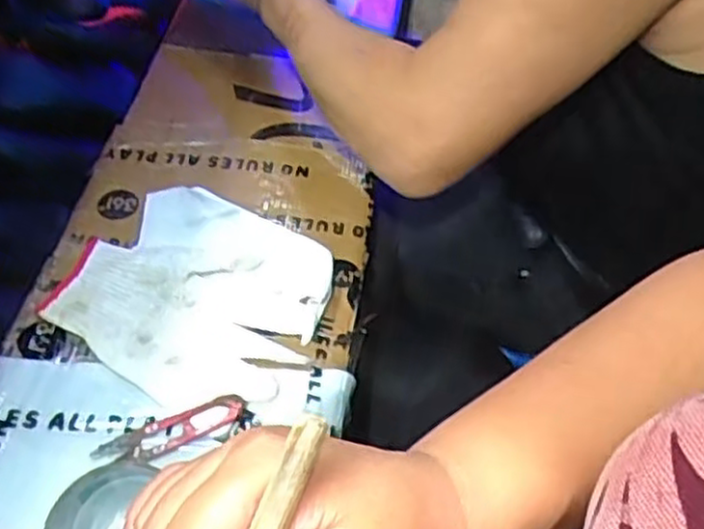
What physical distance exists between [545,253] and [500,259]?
45mm

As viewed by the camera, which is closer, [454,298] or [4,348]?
[4,348]

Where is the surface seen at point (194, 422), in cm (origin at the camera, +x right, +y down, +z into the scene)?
(-10.8, 10.8, 51.4)

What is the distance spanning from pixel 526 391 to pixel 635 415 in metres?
0.042

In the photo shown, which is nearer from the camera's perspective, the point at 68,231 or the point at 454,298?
the point at 68,231

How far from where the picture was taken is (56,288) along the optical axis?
1.918ft

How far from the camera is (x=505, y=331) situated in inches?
31.22

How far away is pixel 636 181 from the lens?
664mm

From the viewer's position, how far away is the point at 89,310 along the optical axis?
55.7 centimetres

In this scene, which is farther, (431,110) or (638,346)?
(431,110)

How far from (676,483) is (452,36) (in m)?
0.368

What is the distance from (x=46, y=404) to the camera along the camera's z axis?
1.704 feet

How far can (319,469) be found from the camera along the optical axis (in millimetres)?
241

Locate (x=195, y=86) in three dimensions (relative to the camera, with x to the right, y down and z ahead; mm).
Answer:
(-155, -177, 743)

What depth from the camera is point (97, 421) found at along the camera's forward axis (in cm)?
51.5

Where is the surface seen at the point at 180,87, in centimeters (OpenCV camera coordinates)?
(-17.0, -17.5, 74.2)

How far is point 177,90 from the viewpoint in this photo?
2.423 feet

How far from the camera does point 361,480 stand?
0.245 meters

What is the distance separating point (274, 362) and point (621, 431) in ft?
1.009

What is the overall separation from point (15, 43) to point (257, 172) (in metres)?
0.537

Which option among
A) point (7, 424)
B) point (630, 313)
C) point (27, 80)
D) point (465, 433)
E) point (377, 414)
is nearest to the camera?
point (465, 433)

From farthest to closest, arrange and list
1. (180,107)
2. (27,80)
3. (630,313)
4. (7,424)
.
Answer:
(27,80) → (180,107) → (7,424) → (630,313)

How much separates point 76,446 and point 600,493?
1.211 feet
